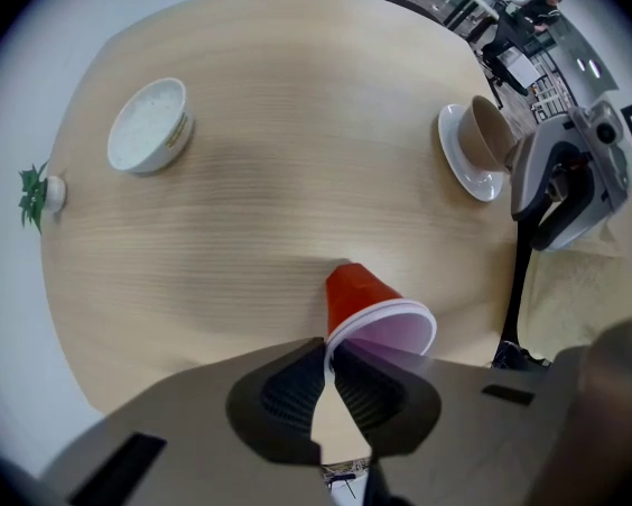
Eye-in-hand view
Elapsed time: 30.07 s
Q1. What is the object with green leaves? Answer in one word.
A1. Plant

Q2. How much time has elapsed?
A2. The elapsed time is 30.07 s.

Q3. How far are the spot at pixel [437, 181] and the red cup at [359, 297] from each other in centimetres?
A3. 18.2 cm or so.

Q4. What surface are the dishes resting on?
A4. They are on a light wooden table.

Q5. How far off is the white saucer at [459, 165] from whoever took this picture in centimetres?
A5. Looks like 16.7 cm.

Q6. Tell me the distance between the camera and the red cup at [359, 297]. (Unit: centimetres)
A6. Around 11.3 cm.

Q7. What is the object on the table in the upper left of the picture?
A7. A white bowl

